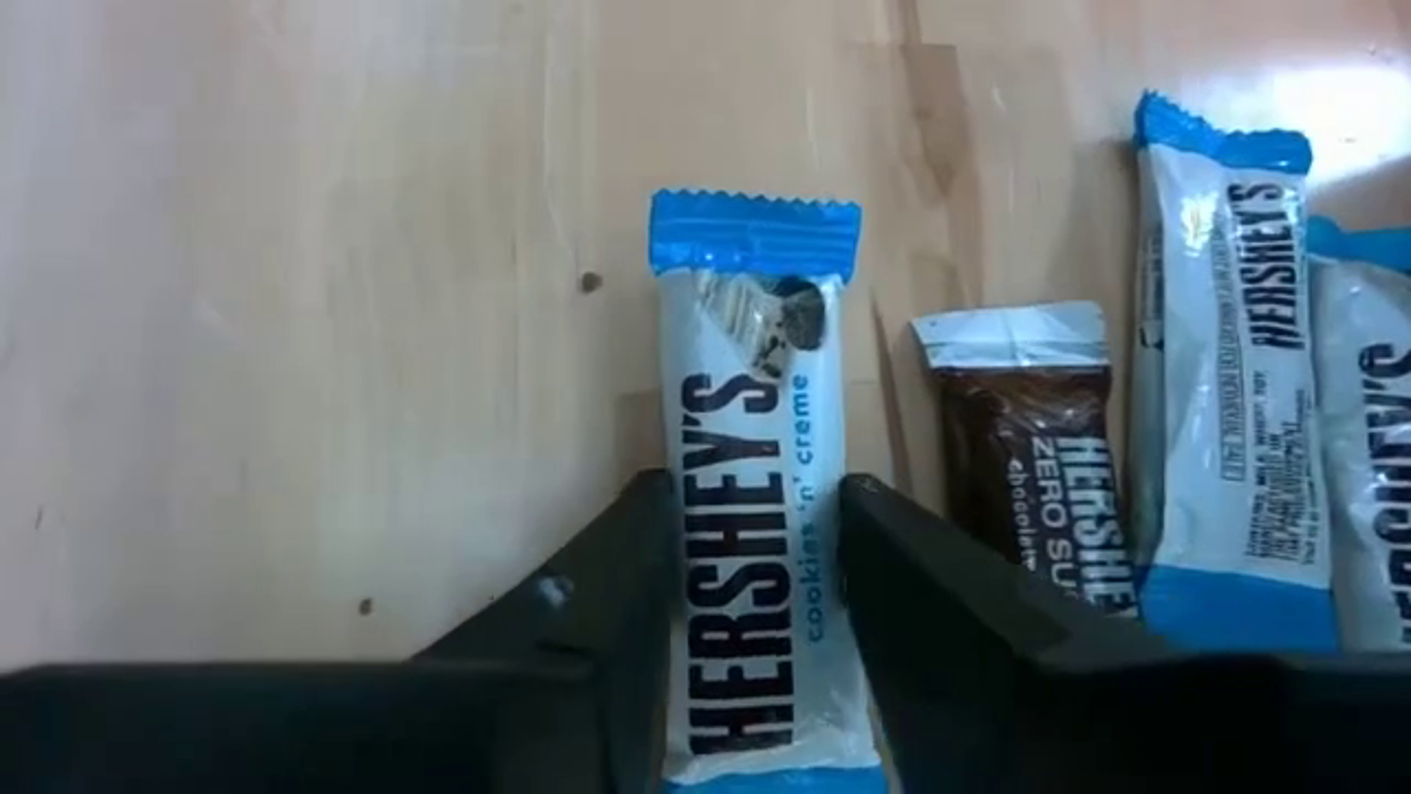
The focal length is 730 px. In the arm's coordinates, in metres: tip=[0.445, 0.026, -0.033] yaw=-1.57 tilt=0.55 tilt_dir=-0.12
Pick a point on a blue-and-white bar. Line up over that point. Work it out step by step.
Blue-and-white bar: at (750, 486)
Where the gripper would land: (772, 516)
Error right in the image ≈ -0.008 m
Error up in the image ≈ 0.003 m
Image right, in the arm's axes = (cos(yaw), sin(yaw)) = (cos(-1.57), sin(-1.57)) = (0.001, -1.000)
Image up, in the arm's axes = (-sin(yaw), cos(yaw)) = (1.000, 0.001)
Move = error right × image right + error up × image up = -0.008 × (0.001, -1.000) + 0.003 × (1.000, 0.001) = (0.003, 0.008) m
New position = tip + move = (0.445, 0.026) + (0.003, 0.008) = (0.448, 0.034) m
Distance to move = √(0.003² + 0.008²) = 0.009 m
Lined up before the move (within 0.02 m)? 0.009 < 0.02, so yes
